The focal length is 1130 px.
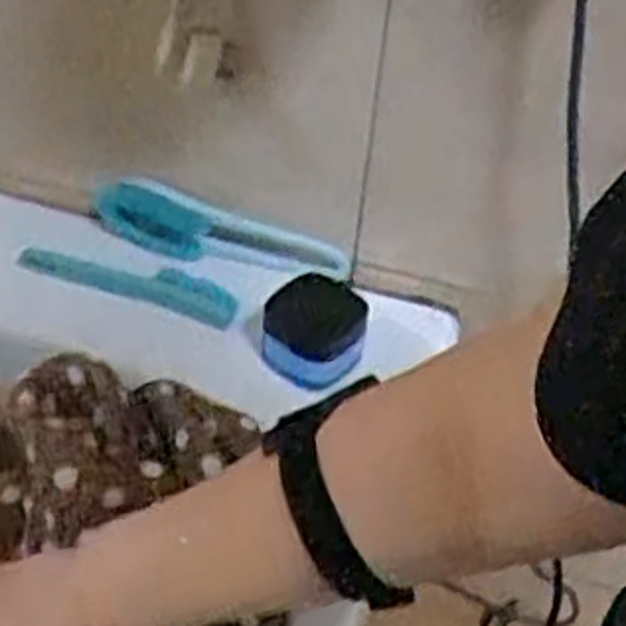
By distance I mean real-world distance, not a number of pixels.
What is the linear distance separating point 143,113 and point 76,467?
1.007ft

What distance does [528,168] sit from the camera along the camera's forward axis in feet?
2.540

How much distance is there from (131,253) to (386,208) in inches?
7.73

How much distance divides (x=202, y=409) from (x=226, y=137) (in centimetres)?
25.1

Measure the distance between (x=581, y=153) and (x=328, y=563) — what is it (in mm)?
317

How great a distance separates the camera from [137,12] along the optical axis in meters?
0.709

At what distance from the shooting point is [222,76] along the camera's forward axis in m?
0.784

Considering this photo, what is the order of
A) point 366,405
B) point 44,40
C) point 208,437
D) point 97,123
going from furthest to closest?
point 97,123
point 44,40
point 208,437
point 366,405

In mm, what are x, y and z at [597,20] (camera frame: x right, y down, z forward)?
(155, -159, 641)

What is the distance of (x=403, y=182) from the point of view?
80.1 centimetres

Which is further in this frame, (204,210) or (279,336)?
(204,210)

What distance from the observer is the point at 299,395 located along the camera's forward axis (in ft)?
2.717

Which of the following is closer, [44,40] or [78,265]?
[44,40]

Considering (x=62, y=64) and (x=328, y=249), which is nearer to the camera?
(x=62, y=64)

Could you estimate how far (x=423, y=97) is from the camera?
75.9 centimetres

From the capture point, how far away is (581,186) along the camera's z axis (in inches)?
27.72

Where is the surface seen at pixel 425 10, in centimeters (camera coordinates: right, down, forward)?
(6.9, -18.6, 71.7)

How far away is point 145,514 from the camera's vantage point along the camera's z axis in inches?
21.65

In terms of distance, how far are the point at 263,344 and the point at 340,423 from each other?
0.303 meters

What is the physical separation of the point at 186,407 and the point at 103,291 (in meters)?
0.197

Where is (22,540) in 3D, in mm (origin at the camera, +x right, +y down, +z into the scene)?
(-158, 124, 602)

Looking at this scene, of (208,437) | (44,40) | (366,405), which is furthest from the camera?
(44,40)

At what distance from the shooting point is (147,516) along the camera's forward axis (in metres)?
0.548
